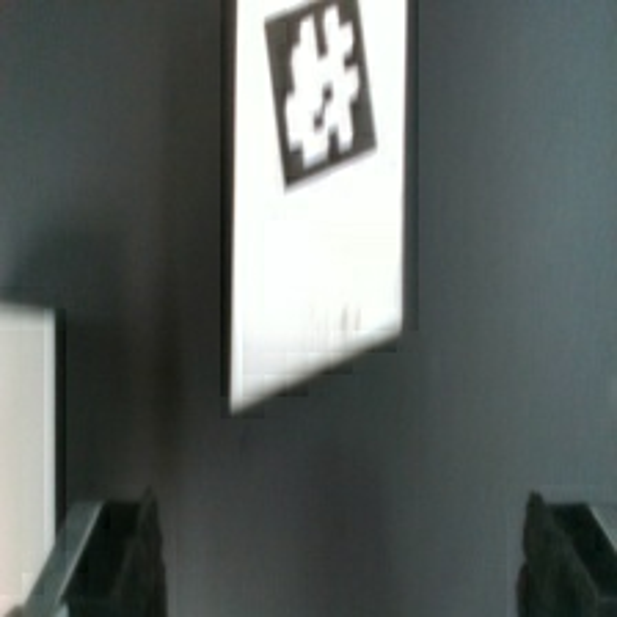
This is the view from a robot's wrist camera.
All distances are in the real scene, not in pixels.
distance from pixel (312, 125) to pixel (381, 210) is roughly 1.7 centimetres
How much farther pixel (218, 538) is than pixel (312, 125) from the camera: 3.2 centimetres.
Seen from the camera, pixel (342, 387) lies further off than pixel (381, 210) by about 3.3 centimetres.
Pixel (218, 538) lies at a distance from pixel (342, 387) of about 4.1 centimetres.
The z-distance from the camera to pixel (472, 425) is 12.1 centimetres.
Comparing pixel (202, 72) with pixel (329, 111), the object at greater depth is pixel (202, 72).
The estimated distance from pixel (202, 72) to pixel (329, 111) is 5.0 centimetres.
